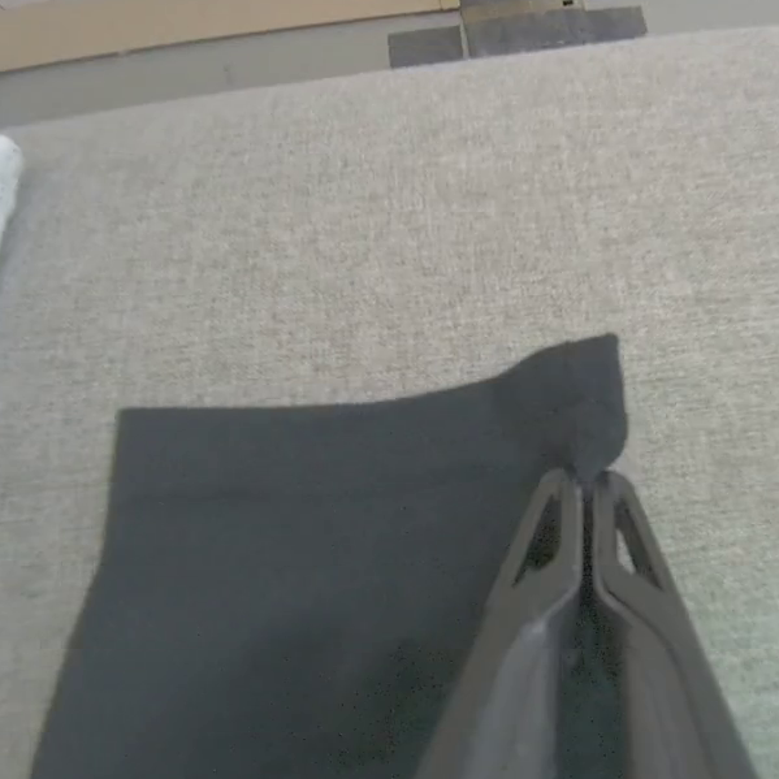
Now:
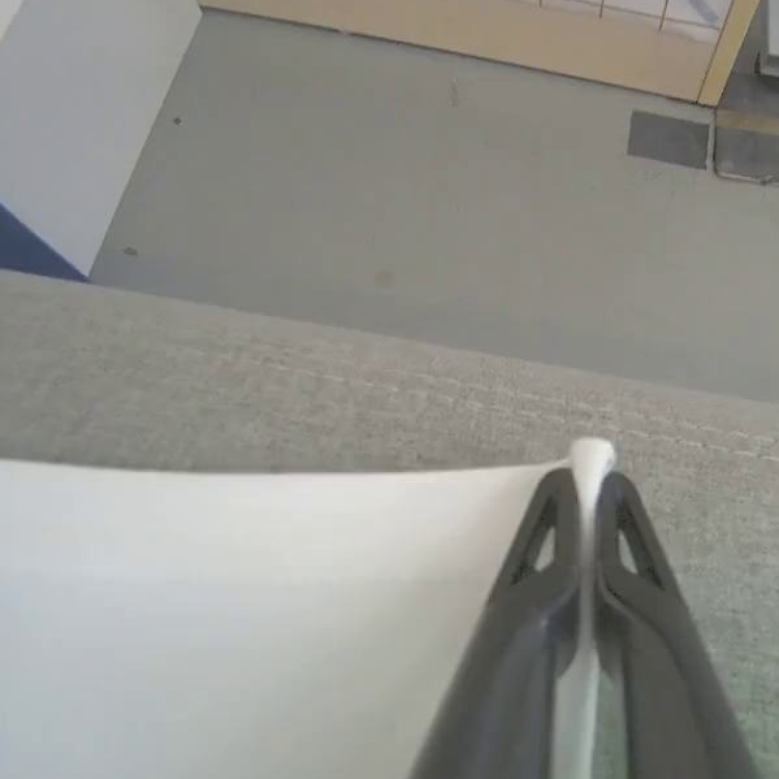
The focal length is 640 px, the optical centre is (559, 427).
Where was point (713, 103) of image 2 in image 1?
[456, 4]
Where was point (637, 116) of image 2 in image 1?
[393, 38]
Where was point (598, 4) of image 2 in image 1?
out of view
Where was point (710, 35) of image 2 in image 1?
out of view
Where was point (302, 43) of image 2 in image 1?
[90, 73]
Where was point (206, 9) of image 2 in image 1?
out of view
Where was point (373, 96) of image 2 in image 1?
[161, 96]
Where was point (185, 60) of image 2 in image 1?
out of view
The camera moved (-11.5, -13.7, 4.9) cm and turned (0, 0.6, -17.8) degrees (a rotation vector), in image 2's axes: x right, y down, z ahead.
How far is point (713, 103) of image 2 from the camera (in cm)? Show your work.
Same point in image 1: (456, 4)
Lens distortion: small
With the camera's turn undone = (456, 4) rotated by (0, -0.6, 17.8) degrees = (584, -9)
Parallax in x = 584 - 713 = -129 px
Pixels from centre = 584 - 559 = 25 px
Depth = (focal length * move right - pixels from centre * move ahead) / parallax = (640 * (-11.5) - 25 * 4.9) / (-129) = (-7360 - 122.5) / (-129) = -7482.5 / (-129) = 58.0 cm
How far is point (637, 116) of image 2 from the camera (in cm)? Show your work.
Same point in image 1: (393, 38)
Lens distortion: small
With the camera's turn undone = (393, 38) rotated by (0, -0.6, 17.8) degrees = (513, 4)
Parallax in x = 513 - 637 = -124 px
Pixels from centre = 513 - 559 = -46 px
Depth = (focal length * move right - pixels from centre * move ahead) / parallax = (640 * (-11.5) - (-46) * 4.9) / (-124) = (-7360 - (-225.4)) / (-124) = -7134.6 / (-124) = 57.5 cm
